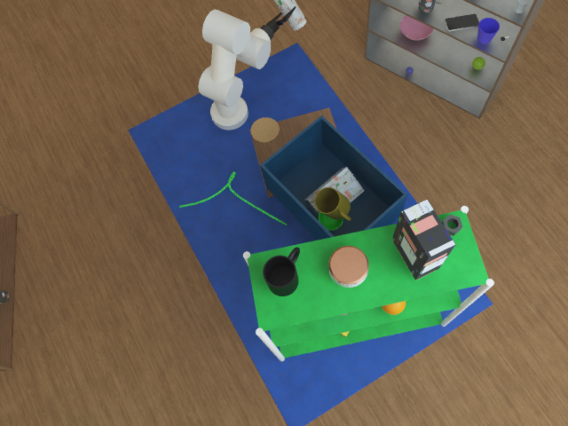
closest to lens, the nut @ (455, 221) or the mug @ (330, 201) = the nut
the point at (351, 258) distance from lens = 4 feet
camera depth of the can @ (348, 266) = 4 feet
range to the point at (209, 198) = 6 feet
